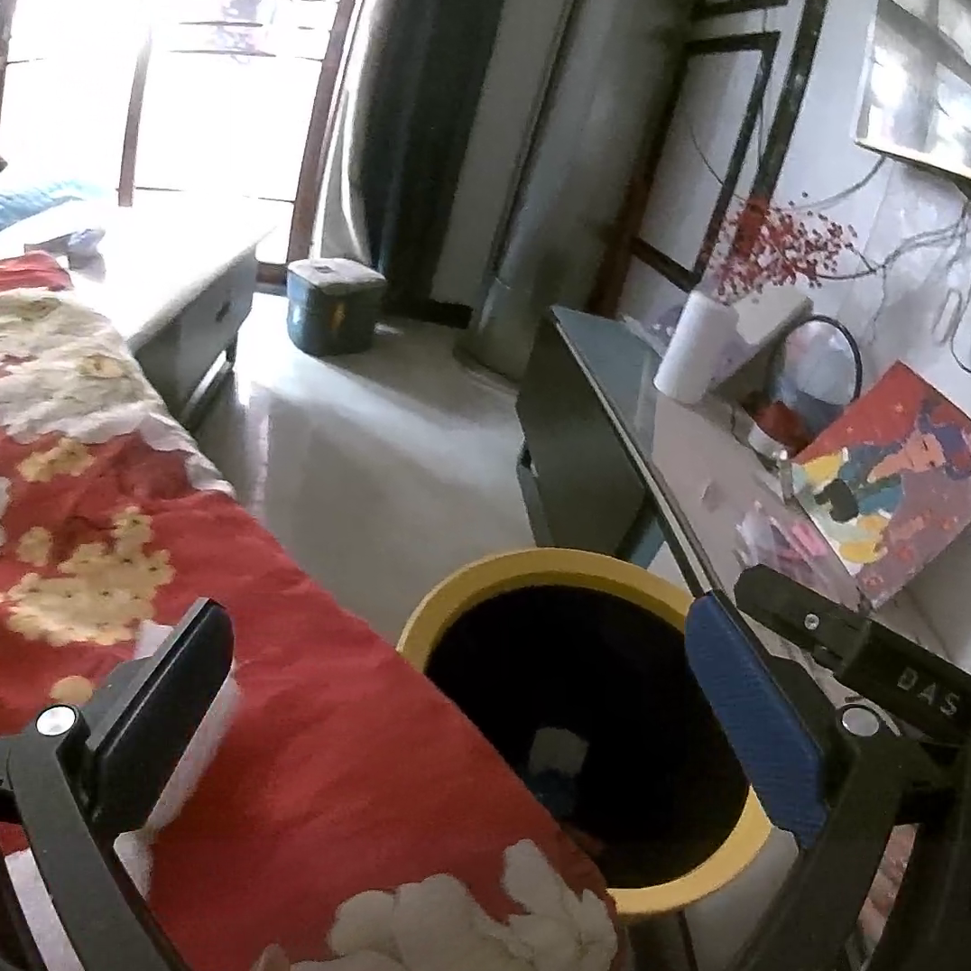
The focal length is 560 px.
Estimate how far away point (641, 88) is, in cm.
138.6
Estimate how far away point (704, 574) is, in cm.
57.6
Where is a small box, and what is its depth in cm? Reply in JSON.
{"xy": [335, 297], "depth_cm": 161.4}
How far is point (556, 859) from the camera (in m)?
0.173
